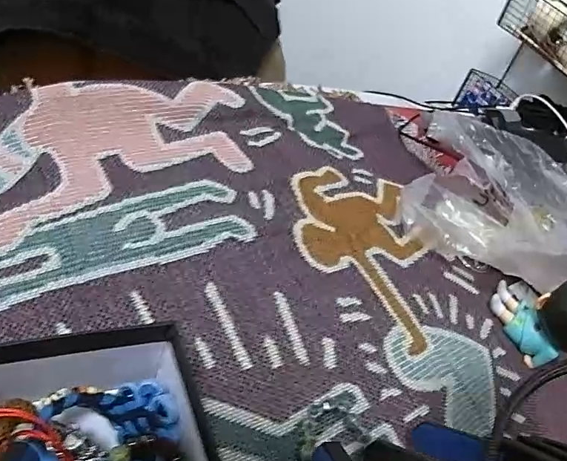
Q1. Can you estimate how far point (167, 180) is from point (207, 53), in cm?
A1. 27.7cm.

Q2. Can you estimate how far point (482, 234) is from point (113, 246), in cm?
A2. 30.5cm.

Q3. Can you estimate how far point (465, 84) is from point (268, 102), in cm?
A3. 46.1cm.

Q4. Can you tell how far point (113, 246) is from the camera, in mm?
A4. 277mm.

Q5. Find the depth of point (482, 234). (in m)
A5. 0.381m.

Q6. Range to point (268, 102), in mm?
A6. 467mm.

